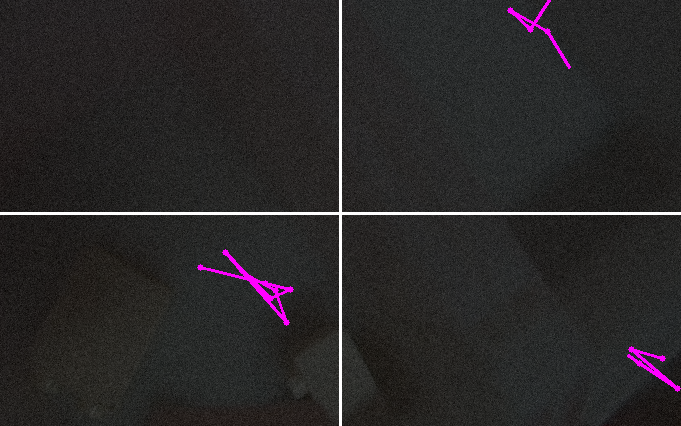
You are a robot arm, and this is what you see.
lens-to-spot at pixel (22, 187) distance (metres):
0.170
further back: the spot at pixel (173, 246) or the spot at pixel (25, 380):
spot at pixel (173, 246)
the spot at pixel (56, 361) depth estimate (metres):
0.155
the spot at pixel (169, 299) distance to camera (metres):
0.168
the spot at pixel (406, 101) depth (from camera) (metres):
0.126
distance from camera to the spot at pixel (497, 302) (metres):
0.125
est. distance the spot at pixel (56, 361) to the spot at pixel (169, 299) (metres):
0.038
